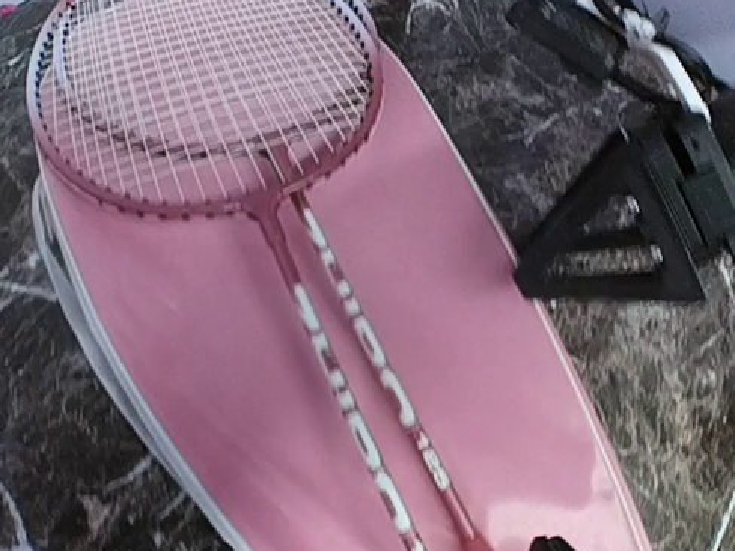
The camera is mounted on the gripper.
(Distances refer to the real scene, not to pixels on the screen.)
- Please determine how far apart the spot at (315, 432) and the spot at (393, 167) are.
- approximately 14.1 centimetres
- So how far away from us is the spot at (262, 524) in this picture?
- approximately 18.4 centimetres
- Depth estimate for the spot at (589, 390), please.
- approximately 24.5 centimetres
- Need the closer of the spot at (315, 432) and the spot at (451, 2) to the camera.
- the spot at (315, 432)
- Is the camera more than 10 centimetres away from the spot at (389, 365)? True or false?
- true
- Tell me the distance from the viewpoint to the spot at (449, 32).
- approximately 35.0 centimetres
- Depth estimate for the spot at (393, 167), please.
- approximately 26.7 centimetres
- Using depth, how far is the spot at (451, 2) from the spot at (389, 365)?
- approximately 30.2 centimetres
